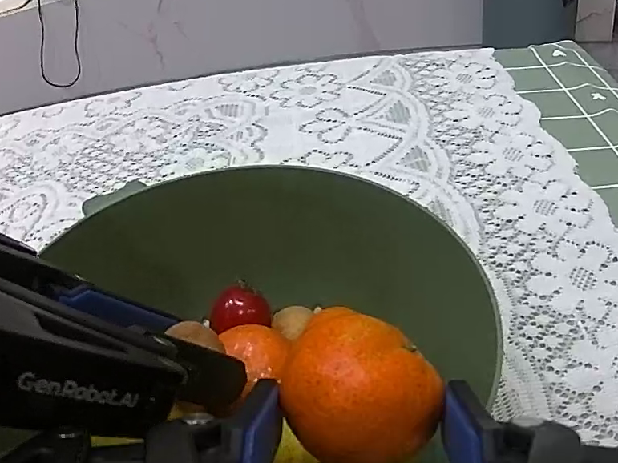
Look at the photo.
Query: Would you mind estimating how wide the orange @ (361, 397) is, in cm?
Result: roughly 4.0cm
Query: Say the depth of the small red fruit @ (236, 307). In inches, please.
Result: roughly 10.9in
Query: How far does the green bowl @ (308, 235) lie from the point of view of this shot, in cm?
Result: roughly 28.2cm
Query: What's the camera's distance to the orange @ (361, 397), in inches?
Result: roughly 5.2in
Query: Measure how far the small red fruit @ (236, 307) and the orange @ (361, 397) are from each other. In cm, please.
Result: roughly 15.6cm
